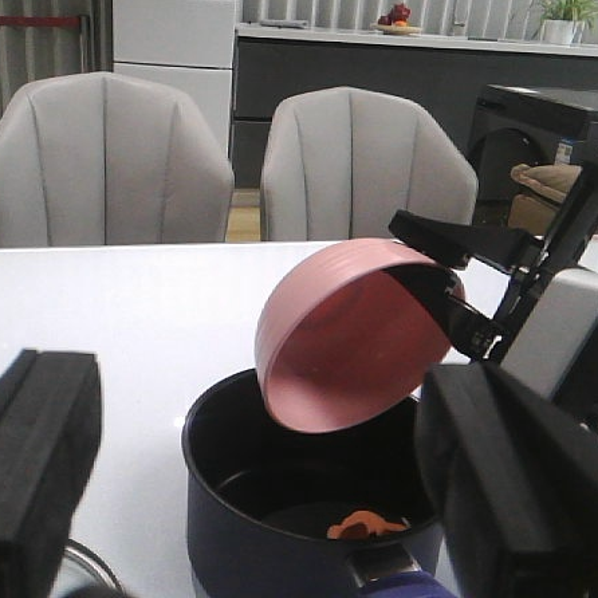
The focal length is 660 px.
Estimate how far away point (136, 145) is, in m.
1.336
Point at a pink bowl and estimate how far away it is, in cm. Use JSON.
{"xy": [347, 335], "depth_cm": 41.9}
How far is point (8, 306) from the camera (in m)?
0.718
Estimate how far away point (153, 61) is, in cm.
311.6
